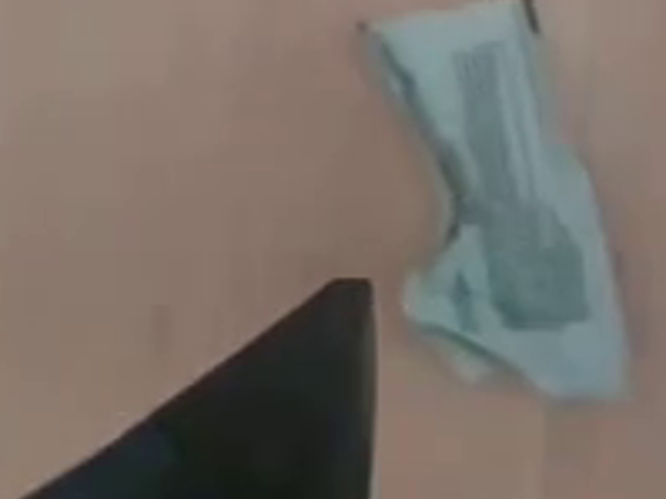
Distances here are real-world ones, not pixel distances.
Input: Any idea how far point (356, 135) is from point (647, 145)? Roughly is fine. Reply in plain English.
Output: Going straight from point (356, 135) to point (647, 145) covers 44 millimetres.
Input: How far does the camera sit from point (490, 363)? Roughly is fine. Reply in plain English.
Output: In this image, the depth of point (490, 363) is roughly 163 millimetres.
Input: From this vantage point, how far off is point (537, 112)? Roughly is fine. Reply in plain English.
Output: Relative to the camera, point (537, 112) sits at a depth of 155 millimetres.
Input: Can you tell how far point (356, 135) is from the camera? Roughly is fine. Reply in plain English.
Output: In camera coordinates, point (356, 135) has a depth of 158 millimetres.
